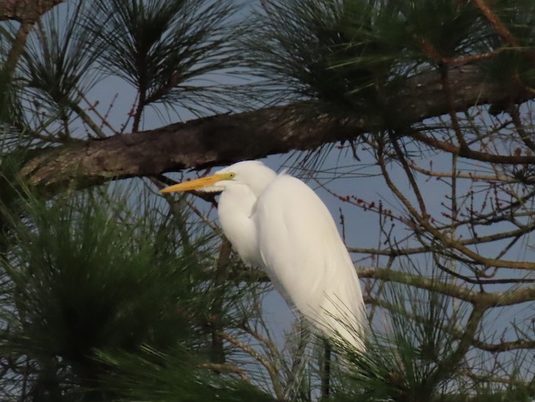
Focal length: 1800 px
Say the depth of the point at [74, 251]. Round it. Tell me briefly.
The camera is 2.2 m from the point at [74, 251].

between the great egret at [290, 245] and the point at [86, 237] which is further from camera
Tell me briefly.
The great egret at [290, 245] lies farther out.

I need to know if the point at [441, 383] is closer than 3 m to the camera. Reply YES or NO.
YES

